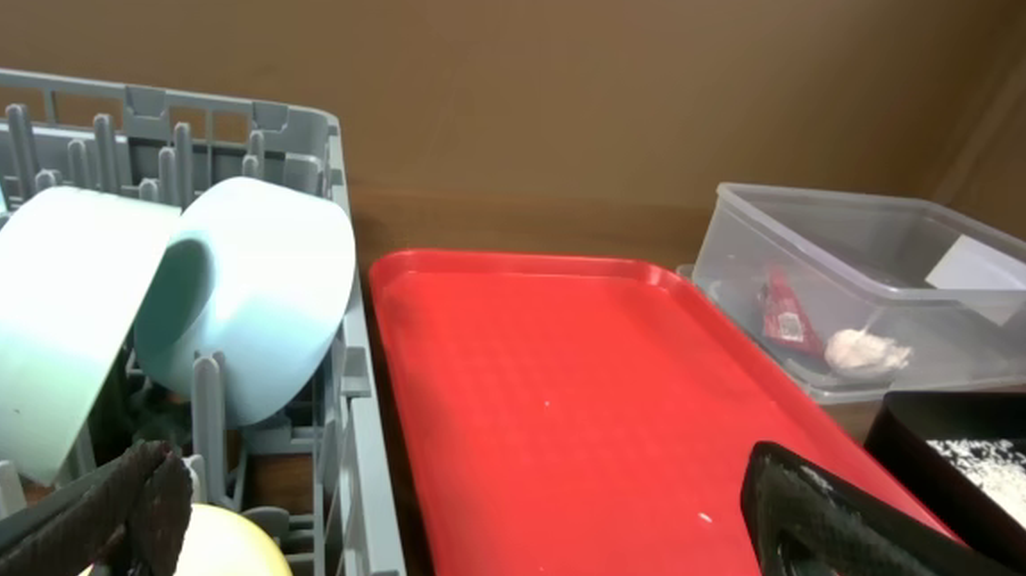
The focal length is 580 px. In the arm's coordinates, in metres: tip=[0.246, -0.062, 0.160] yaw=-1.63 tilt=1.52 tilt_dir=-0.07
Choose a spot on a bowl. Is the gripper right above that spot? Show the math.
Bowl: at (43, 311)
Where the gripper would land: below the picture
Offset right in the picture: about -0.128 m
Offset up in the picture: about 0.089 m
Picture right, in the arm's axes = (cos(yaw), sin(yaw)) = (cos(-1.63), sin(-1.63)) = (-0.059, -0.998)
Picture up, in the arm's axes = (-sin(yaw), cos(yaw)) = (0.998, -0.059)
Move = offset right * picture right + offset up * picture up = -0.128 * (-0.059, -0.998) + 0.089 * (0.998, -0.059) = (0.096, 0.122) m
New position = tip + move = (0.246, -0.062) + (0.096, 0.122) = (0.342, 0.060) m
Length of the move = sqrt(0.096^2 + 0.122^2) = 0.155 m
Lined up (within 0.02 m)? 0.155 >= 0.02, so no
